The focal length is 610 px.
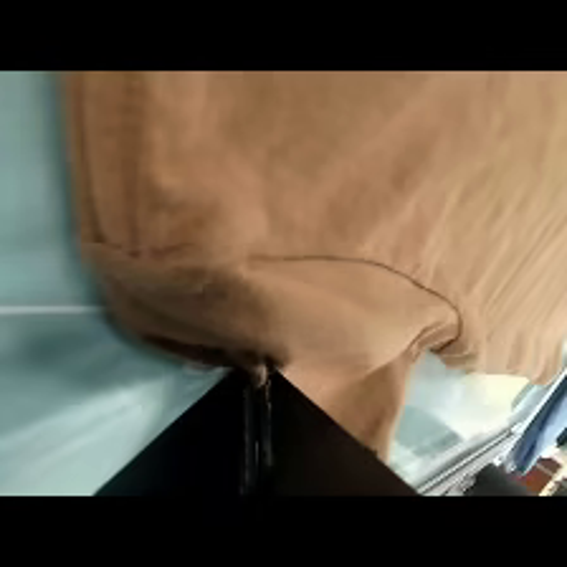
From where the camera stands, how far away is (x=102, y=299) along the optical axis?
0.129 m

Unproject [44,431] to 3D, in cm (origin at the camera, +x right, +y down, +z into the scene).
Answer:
(-5.0, 3.2, 13.9)

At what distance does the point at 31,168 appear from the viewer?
0.335ft

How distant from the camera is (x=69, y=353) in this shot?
0.429 feet

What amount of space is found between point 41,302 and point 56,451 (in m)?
0.046

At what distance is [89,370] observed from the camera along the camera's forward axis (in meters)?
0.138

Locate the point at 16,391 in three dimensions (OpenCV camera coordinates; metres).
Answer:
(-0.052, 0.020, 0.127)

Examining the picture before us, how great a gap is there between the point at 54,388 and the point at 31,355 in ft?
0.042

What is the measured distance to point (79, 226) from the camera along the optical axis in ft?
0.374

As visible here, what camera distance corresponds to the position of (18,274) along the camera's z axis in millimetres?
112

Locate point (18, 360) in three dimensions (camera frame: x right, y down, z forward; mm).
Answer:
(-50, 14, 123)

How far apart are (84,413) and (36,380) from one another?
20 mm

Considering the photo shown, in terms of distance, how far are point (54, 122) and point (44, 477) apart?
89mm

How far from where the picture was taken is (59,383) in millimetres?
134

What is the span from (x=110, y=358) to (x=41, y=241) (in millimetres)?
38

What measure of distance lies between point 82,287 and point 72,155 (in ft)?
0.096

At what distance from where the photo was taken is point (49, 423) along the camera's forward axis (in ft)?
0.456

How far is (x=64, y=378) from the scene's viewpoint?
134 mm
